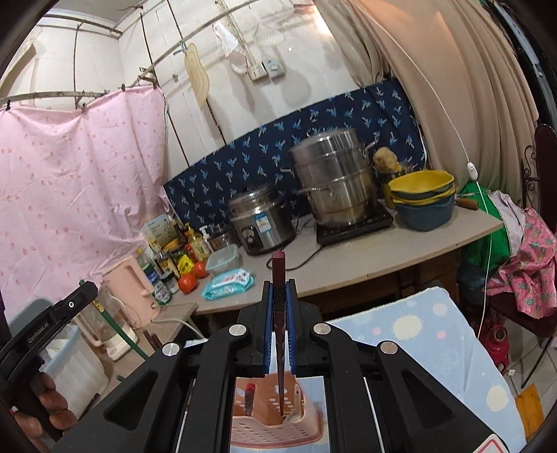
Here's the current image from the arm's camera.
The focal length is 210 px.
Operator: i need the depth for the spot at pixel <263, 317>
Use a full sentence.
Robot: From where the picture was taken, the spot at pixel <263, 317> is about 9.1 centimetres away.
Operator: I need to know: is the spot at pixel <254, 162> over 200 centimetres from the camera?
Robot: no
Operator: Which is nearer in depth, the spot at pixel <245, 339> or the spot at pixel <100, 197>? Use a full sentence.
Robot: Between the spot at pixel <100, 197> and the spot at pixel <245, 339>, the nearer to the camera turns out to be the spot at pixel <245, 339>.
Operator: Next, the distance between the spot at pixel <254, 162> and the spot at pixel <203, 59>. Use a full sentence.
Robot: Measured point to point, the spot at pixel <254, 162> and the spot at pixel <203, 59> are 79.3 centimetres apart.
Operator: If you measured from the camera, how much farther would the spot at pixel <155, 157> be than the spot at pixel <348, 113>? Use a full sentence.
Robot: From the viewpoint, the spot at pixel <155, 157> is farther than the spot at pixel <348, 113> by approximately 19.5 centimetres.
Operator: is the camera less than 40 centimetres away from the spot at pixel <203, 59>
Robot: no
